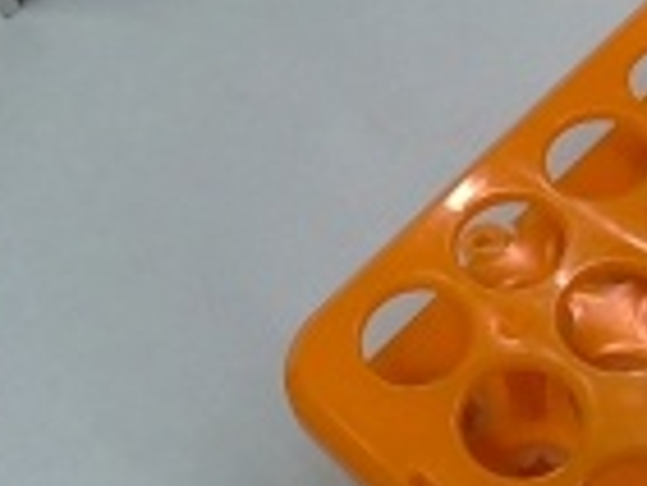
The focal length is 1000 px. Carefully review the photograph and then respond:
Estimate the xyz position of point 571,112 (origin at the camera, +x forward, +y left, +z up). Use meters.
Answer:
(0.177, -0.044, 0.023)

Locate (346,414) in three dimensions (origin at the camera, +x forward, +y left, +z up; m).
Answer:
(0.154, -0.003, -0.027)

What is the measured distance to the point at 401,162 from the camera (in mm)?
244

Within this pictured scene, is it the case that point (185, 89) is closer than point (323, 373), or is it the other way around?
point (323, 373)

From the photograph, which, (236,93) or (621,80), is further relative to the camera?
(236,93)

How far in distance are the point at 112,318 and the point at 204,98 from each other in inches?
2.78

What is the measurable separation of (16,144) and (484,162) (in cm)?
16.0

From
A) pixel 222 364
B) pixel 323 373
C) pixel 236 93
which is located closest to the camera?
pixel 323 373

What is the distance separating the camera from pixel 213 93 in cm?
27.6

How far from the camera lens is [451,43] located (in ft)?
0.86

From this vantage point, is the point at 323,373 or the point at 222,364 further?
the point at 222,364

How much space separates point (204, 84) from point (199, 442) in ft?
0.36

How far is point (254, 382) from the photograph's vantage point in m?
0.22

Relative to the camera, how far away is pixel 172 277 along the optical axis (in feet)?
0.80

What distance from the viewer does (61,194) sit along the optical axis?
0.27m

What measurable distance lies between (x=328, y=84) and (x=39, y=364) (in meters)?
0.10

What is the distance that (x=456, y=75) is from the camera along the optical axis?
25.6 cm

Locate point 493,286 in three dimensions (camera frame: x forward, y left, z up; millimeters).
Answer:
(163, -28, -7)

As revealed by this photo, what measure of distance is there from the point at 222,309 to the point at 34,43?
12.8 cm

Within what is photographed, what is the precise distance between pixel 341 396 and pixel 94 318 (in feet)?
0.34

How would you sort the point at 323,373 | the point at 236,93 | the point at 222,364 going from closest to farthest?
the point at 323,373
the point at 222,364
the point at 236,93

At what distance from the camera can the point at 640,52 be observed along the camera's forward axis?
18.2 cm

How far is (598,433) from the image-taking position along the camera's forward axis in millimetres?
142
